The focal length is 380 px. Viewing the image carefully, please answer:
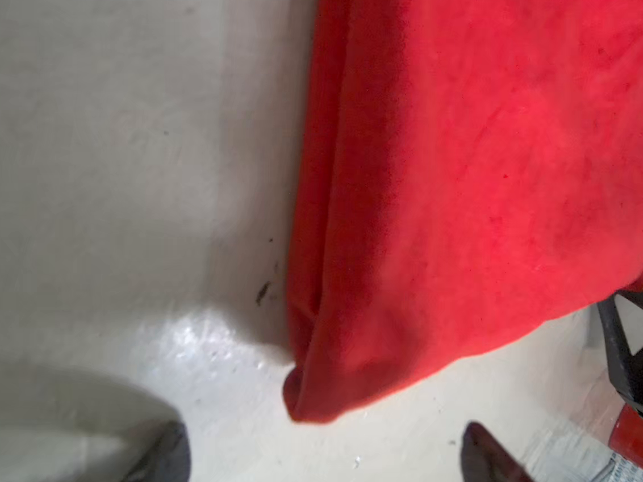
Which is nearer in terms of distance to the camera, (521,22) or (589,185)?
(521,22)

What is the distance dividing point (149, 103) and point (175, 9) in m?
0.017

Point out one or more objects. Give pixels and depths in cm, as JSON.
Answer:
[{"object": "red t-shirt", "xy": [508, 129], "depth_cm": 10.6}]

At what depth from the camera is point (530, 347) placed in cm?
22.2

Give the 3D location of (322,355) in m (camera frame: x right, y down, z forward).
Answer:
(0.000, 0.024, 0.088)

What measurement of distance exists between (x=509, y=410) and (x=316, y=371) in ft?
0.643

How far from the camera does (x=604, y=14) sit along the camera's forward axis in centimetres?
12.5

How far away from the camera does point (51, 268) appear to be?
0.070 meters

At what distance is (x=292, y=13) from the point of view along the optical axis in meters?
0.080

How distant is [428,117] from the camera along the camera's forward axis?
0.079m

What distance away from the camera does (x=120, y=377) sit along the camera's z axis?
0.278ft

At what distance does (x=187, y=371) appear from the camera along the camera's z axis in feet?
0.309

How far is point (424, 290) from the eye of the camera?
96mm

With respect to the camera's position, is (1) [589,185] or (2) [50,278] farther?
(1) [589,185]

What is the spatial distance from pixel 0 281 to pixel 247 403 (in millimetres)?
65

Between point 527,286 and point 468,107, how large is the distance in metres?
0.070

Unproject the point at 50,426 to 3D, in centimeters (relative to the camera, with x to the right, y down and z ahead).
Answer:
(-5.5, 3.5, 8.0)

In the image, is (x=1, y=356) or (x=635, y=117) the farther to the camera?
(x=635, y=117)
